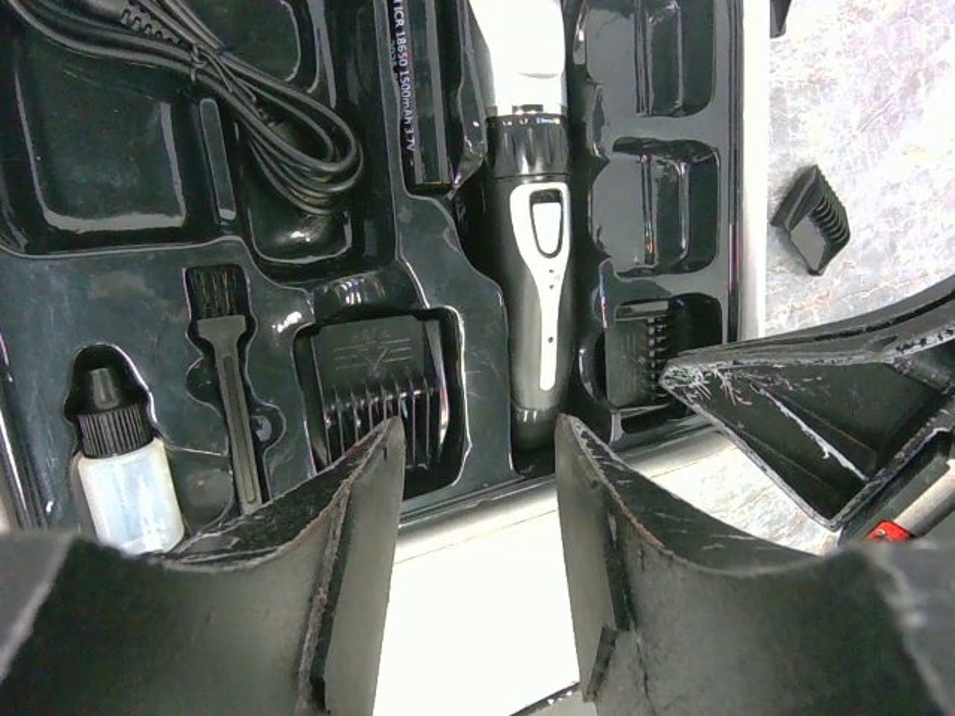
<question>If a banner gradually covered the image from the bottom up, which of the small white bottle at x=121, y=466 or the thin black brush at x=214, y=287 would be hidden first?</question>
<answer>the small white bottle</answer>
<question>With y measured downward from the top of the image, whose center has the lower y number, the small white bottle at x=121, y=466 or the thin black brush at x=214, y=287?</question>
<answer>the thin black brush</answer>
